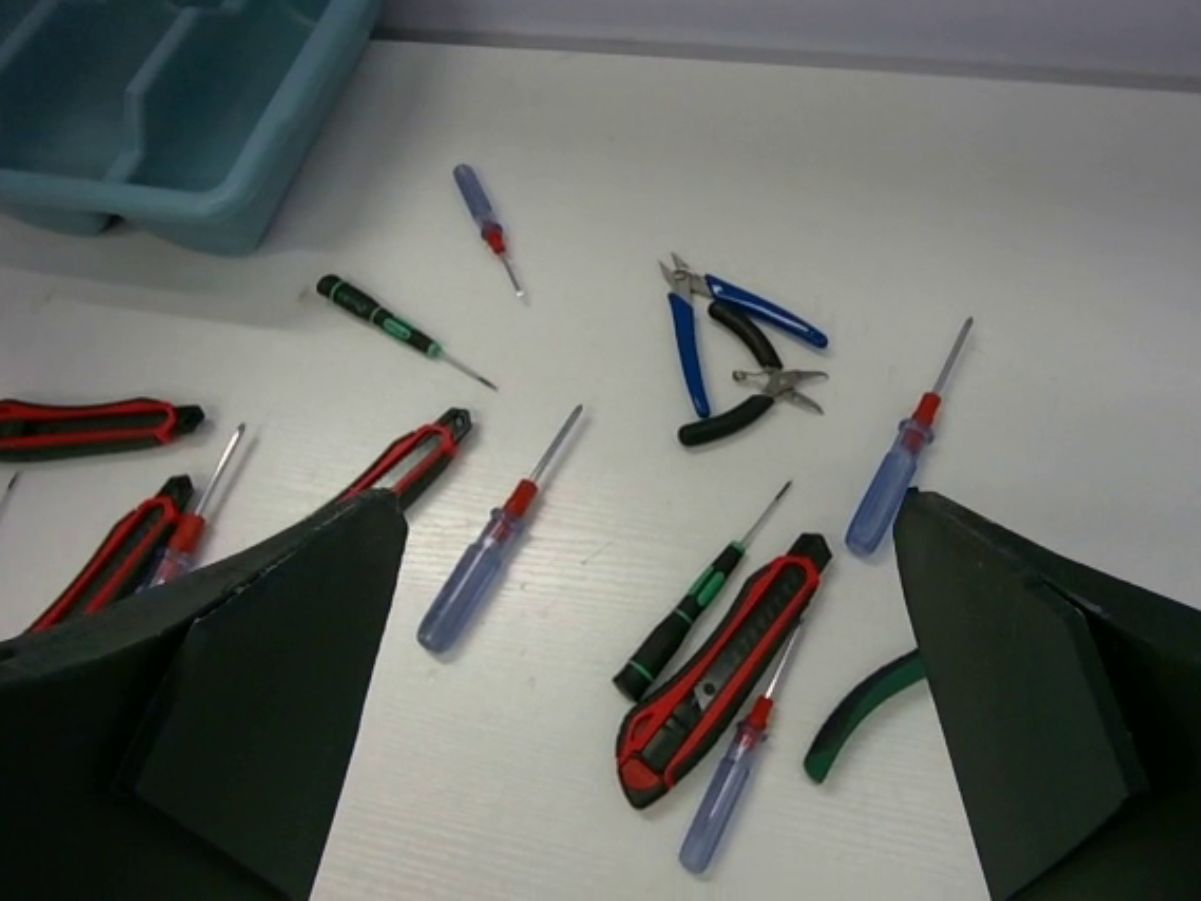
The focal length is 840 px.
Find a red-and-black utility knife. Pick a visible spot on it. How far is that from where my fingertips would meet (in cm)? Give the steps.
Where the fingertips would meet: at (643, 507), depth: about 14.9 cm
Red-and-black utility knife: at (722, 669), depth: about 40.5 cm
Forward = object depth - fingertip depth = 40.5 - 14.9 = 25.6 cm
Right of the fingertips: about 3.9 cm
Down from the fingertips: about 11.5 cm
Straight-line distance = sqrt(forward^2 + right^2 + down^2) = sqrt(25.6^2 + 3.9^2 + 11.5^2) = 28.3 cm
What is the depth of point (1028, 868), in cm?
9.6
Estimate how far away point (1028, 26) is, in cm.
59.6
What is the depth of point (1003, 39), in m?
0.608
